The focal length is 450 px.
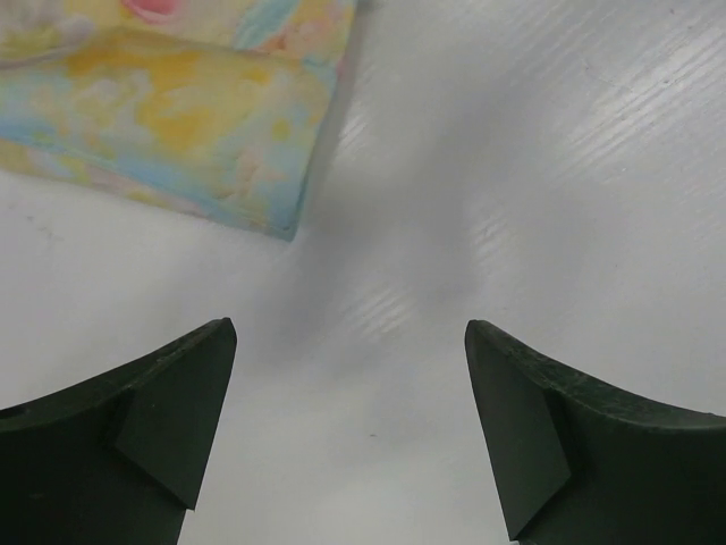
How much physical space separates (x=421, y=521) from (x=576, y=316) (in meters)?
0.143

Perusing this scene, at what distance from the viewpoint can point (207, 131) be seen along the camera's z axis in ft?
0.563

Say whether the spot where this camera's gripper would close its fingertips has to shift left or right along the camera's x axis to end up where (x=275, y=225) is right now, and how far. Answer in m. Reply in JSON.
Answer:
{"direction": "left", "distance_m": 0.032}

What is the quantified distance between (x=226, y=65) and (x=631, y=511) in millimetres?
179

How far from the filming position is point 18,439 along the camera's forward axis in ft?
0.192

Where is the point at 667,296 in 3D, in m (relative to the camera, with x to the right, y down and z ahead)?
(0.134, 0.010, 0.194)

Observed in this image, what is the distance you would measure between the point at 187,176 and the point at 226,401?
4.49 inches

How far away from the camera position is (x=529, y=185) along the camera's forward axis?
0.594 feet

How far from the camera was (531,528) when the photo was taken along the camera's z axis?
3.70 inches

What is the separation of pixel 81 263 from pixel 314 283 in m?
0.111

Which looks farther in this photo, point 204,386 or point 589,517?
point 204,386

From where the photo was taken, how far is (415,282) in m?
0.198

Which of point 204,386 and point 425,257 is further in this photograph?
point 425,257

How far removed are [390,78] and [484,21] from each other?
0.040 metres

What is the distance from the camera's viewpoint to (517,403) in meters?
0.101

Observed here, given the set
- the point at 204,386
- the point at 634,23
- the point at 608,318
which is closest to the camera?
the point at 204,386

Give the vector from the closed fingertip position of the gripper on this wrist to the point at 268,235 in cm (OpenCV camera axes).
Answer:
(-3.7, -3.3, 4.5)

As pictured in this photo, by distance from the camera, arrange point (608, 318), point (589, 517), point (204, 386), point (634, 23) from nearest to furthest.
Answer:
point (589, 517)
point (204, 386)
point (634, 23)
point (608, 318)

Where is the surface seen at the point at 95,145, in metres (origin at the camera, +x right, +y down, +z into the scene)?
(-0.107, -0.051, 0.174)

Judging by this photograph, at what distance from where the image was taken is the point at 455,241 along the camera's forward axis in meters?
0.190

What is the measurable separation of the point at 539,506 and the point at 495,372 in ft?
0.118

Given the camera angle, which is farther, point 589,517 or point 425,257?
point 425,257

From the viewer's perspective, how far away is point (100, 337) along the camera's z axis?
21.8 cm

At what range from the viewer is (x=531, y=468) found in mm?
93

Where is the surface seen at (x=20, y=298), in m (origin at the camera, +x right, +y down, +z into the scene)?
(-0.169, 0.012, 0.214)

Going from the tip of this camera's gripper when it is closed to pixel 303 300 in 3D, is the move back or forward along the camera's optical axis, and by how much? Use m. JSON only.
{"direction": "forward", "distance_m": 0.054}

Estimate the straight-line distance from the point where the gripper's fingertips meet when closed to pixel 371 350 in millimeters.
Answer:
65
